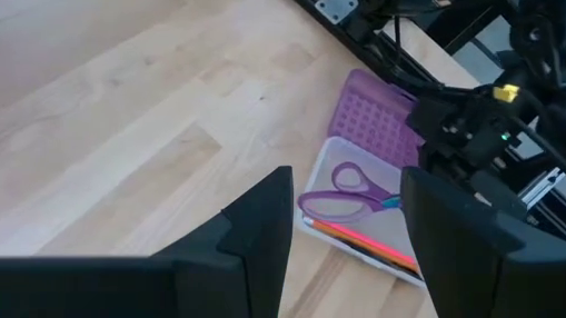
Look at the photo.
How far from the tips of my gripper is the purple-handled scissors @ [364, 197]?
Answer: around 38.3 centimetres
